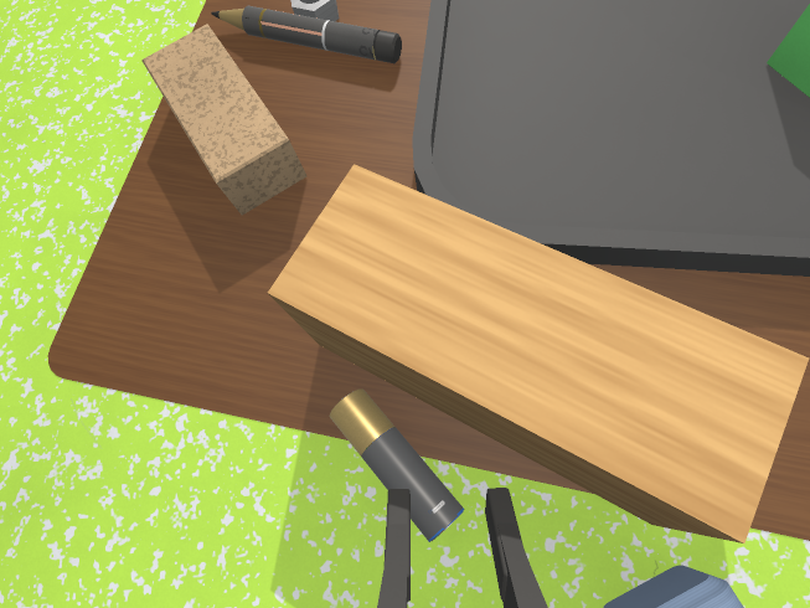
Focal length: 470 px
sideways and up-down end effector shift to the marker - Left 5.1 cm, up 12.6 cm.
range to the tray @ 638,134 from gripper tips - 15.4 cm.
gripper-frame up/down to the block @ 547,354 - Up 4.7 cm.
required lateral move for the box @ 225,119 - Left.
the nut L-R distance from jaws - Left 5.1 cm.
